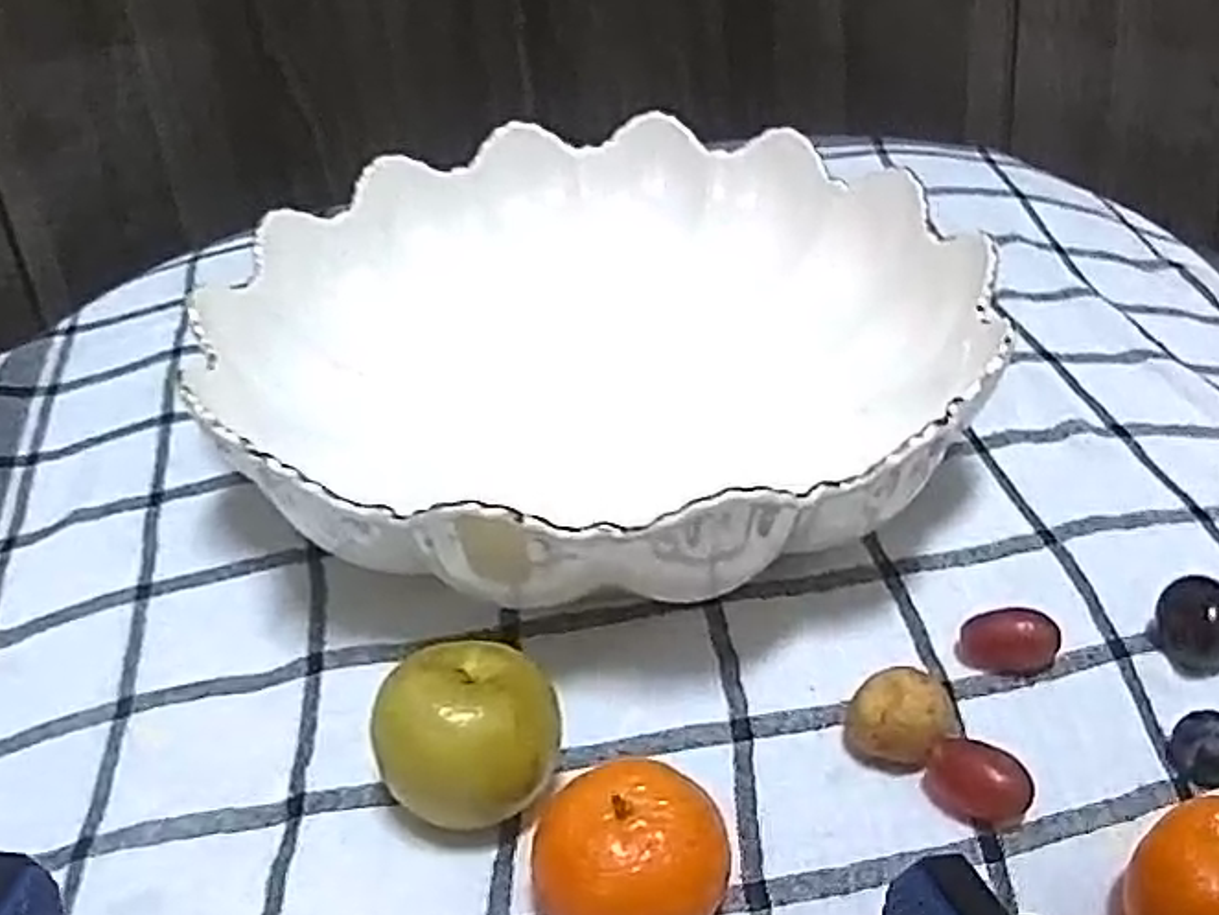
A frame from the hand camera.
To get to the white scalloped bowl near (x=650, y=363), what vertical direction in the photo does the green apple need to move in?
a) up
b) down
a

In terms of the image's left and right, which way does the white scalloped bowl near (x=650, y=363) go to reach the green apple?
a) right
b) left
b

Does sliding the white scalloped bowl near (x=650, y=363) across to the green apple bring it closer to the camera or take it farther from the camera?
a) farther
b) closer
b

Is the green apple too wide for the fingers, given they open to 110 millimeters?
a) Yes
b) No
b

